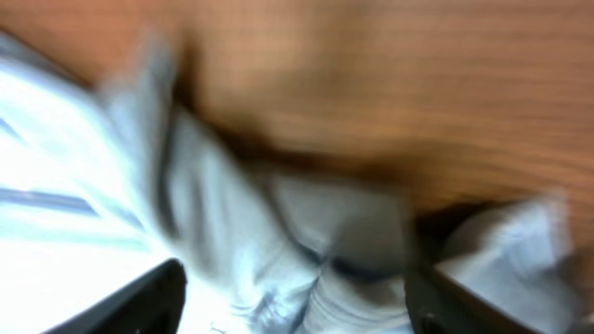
**Question:** Find the distance between the spot at pixel 560,178 and the camera.
1. 26.1 in 2. 5.9 in 3. 12.4 in
**Answer:** 2.

**Question:** Find the distance between the spot at pixel 358,21 and the camera.
1. 5.1 in 2. 2.8 in
**Answer:** 1.

**Question:** Find the distance between the spot at pixel 414,41 and the camera.
1. 5.2 in 2. 1.9 in 3. 3.1 in
**Answer:** 1.

**Question:** Find the distance between the spot at pixel 263,94 and the camera.
1. 12.6 in 2. 1.2 in 3. 2.7 in 4. 5.8 in
**Answer:** 4.

**Question:** Find the distance between the spot at pixel 415,274 and the camera.
1. 5.2 in 2. 12.0 in 3. 3.4 in 4. 7.9 in
**Answer:** 3.

